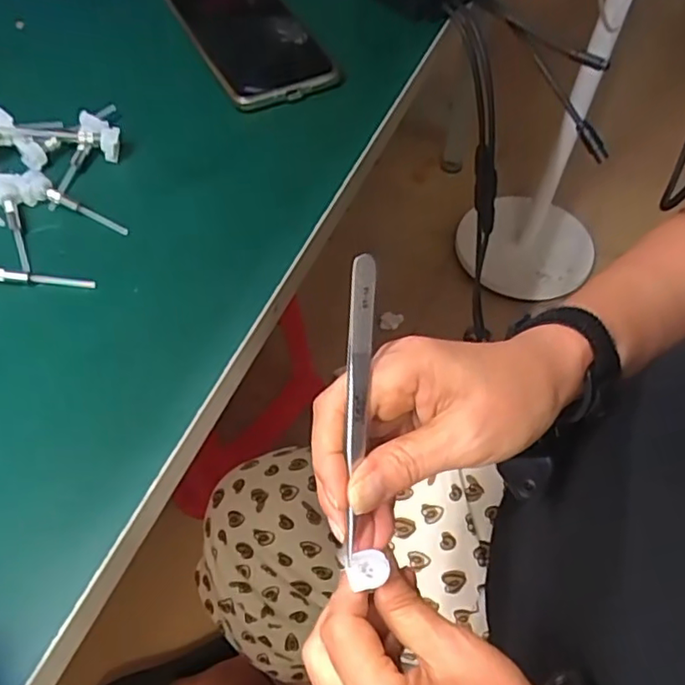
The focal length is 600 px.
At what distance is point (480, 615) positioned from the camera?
17.54 inches

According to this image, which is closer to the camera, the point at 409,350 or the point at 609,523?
the point at 409,350

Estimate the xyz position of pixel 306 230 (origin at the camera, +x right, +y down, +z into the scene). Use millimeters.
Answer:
(-20, -62, 352)

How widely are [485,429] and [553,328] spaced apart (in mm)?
84

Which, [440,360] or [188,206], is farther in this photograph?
[188,206]

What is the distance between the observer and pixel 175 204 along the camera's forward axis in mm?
358

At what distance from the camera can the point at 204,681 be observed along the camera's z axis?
2.421 ft

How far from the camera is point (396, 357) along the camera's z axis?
25.8 cm

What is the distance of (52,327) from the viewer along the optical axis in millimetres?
315

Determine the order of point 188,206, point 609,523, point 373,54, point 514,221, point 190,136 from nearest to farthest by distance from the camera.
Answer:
1. point 609,523
2. point 188,206
3. point 190,136
4. point 373,54
5. point 514,221

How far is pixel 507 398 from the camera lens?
257 millimetres

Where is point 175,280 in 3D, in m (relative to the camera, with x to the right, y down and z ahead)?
(-0.090, -0.032, 0.335)

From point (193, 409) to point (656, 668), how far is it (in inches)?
9.52

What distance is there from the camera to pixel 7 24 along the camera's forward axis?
0.47 metres

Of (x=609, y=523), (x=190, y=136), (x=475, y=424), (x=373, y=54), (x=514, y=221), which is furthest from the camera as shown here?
(x=514, y=221)

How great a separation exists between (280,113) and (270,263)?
0.435 feet

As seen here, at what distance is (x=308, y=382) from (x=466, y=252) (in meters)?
0.44

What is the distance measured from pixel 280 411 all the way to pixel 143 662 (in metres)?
0.46

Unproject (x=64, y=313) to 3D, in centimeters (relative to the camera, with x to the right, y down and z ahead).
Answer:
(-14.4, -1.4, 32.0)

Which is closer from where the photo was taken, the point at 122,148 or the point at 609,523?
the point at 609,523

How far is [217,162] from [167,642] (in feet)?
2.47

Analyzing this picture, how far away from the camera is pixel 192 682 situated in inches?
29.41

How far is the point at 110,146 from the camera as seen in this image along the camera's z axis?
1.250ft
